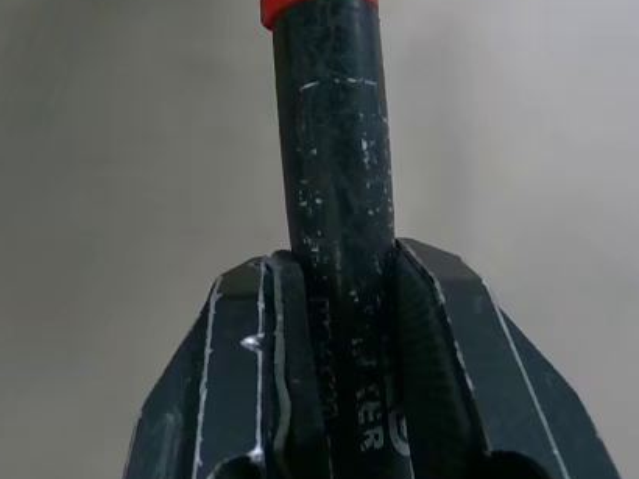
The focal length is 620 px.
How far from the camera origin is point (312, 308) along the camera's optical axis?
3.46 inches

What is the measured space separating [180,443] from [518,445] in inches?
1.28

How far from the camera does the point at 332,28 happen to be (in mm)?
89

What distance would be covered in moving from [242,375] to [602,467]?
0.04m

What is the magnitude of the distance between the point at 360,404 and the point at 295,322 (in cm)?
1.8

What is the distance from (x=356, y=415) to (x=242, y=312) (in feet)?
0.08

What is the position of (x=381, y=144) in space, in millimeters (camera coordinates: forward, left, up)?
(92, -9, 14)

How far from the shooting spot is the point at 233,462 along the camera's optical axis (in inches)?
2.33

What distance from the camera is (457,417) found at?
64 mm

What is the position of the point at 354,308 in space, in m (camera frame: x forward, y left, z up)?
(0.088, -0.005, -0.009)

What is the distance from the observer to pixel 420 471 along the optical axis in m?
0.08

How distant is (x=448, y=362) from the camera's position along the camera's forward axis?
0.07 metres

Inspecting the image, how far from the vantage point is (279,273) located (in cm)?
8.3

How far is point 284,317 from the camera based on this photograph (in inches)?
2.99

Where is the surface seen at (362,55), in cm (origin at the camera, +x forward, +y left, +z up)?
(9.0, -0.6, 2.7)

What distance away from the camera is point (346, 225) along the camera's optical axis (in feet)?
0.29
